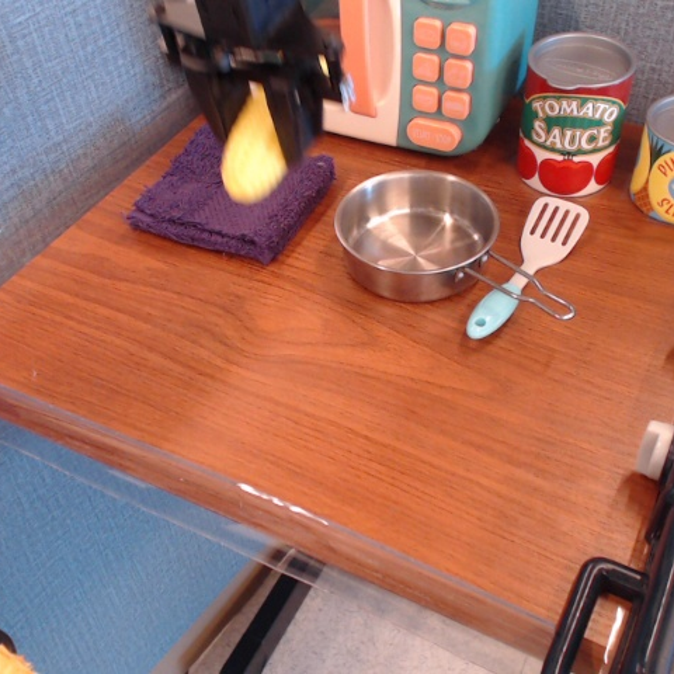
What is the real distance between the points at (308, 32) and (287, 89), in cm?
2.6
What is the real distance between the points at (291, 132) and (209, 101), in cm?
4.5
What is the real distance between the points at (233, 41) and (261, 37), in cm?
1.3
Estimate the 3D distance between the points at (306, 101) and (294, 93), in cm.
1.2
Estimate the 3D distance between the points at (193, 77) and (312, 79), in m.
0.06
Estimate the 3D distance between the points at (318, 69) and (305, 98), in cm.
1.5
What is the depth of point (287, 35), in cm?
37.4
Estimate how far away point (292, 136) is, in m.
0.40
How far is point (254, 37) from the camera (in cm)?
36.9
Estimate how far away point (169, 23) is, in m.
0.39
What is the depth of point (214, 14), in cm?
36.8
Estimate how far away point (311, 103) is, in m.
0.39
